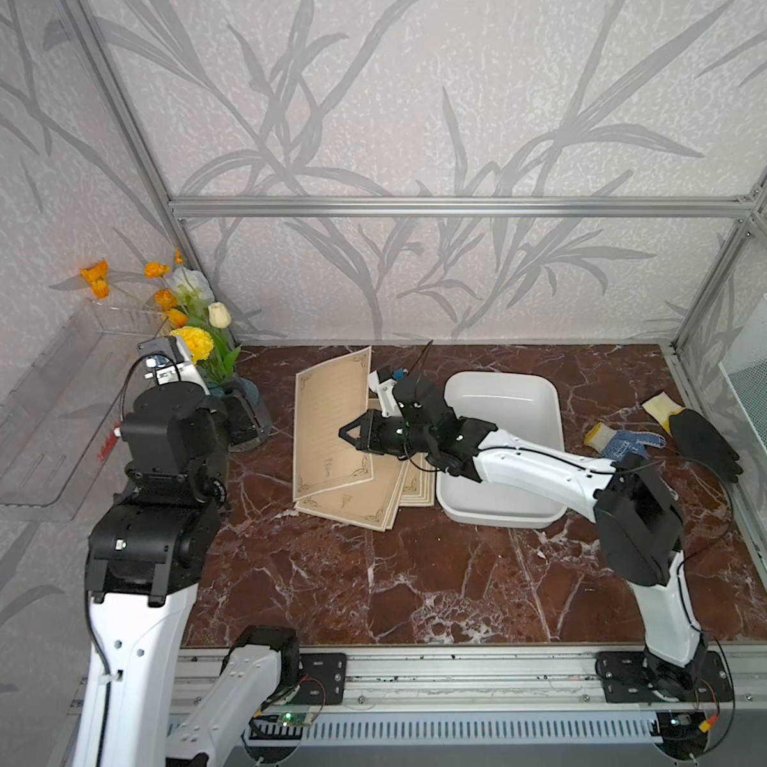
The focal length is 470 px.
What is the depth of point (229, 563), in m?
0.878
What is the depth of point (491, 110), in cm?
84.6
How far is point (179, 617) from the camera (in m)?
0.396
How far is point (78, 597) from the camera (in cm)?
75.4
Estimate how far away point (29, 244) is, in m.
0.659
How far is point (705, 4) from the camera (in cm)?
73.3
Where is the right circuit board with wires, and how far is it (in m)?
(683, 736), 0.726 m
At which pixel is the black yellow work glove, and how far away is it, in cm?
(711, 456), 100.6 cm
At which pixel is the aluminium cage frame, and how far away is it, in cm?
(750, 210), 95.7 cm
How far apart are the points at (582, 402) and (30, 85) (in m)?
1.124
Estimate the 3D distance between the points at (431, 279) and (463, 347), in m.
0.200
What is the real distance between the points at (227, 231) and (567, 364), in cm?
85.0
